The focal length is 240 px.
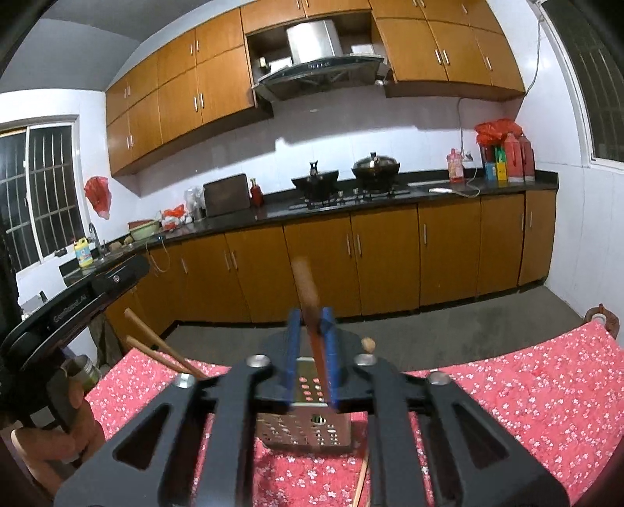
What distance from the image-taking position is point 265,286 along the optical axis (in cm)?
148.4

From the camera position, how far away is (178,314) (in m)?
1.713

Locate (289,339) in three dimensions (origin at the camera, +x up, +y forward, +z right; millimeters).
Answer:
(-35, 92, -9)

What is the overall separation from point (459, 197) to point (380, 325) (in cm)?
90.0

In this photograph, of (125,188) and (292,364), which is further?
(125,188)

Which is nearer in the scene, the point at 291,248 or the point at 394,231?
the point at 394,231

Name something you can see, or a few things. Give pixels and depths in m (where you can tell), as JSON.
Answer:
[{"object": "perforated holder", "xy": [308, 425], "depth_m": 0.212}, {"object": "chopstick", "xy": [308, 289]}]

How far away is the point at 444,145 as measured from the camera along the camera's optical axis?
1.512m

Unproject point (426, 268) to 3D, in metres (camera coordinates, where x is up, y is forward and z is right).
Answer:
(-0.089, 1.299, 0.676)

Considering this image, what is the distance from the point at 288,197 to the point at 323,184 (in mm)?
490

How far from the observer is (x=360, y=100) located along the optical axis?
1511 mm

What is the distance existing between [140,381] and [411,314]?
148.8cm

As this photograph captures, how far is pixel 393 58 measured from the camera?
1070mm

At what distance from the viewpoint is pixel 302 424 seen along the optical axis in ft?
0.695

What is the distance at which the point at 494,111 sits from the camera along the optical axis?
1.309m

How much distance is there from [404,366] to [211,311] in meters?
1.346

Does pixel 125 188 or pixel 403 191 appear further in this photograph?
pixel 125 188

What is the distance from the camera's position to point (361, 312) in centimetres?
147.0
